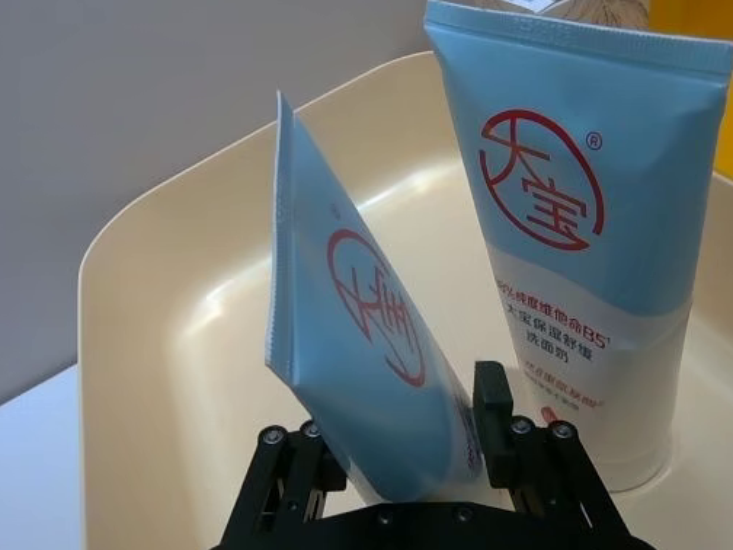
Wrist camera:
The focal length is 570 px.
How far off is the surface at (701, 291) from whoever took this picture?
22.9 centimeters
Give the depth of the surface at (87, 293) relative to the camera.
29.9 centimeters
In this picture, how far from the camera is the surface at (470, 77)?
13.6 centimeters
